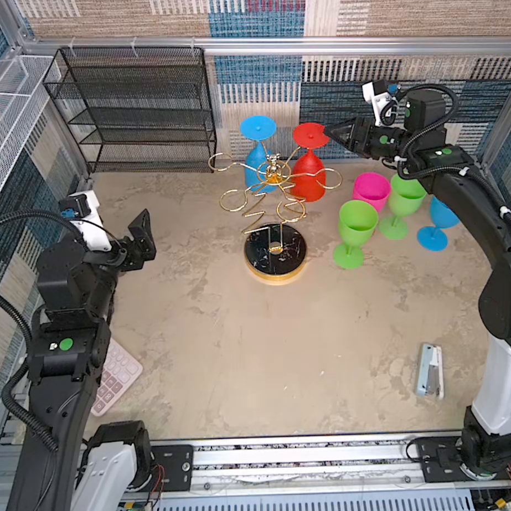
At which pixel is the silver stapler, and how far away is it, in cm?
(431, 359), 84.6 cm
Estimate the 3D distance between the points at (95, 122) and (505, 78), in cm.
106.7
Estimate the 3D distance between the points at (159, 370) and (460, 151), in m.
0.71
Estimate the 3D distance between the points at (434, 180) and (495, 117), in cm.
63.9
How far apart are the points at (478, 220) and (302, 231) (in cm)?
53.1
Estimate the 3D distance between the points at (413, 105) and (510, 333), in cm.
37.5
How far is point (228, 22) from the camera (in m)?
0.94
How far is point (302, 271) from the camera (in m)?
1.00
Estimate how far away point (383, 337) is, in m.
0.90
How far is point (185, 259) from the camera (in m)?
1.03
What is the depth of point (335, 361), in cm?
87.6
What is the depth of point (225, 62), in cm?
102.2
